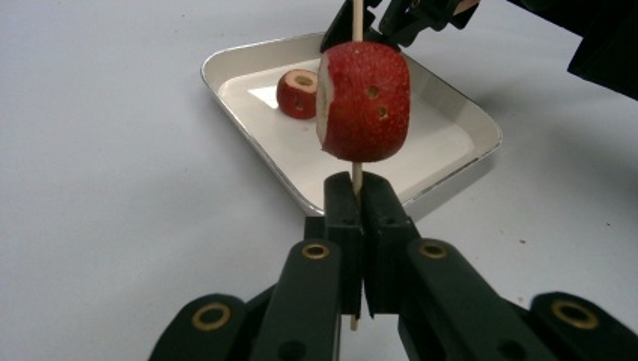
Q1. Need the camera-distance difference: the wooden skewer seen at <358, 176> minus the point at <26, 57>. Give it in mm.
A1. -108

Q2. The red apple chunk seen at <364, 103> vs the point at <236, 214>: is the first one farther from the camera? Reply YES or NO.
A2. NO.

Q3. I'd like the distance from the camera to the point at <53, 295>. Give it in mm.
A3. 117

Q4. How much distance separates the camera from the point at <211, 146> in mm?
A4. 178

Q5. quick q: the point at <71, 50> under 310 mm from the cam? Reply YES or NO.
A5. YES.

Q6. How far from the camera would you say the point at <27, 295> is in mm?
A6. 115

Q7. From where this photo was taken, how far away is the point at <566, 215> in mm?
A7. 191

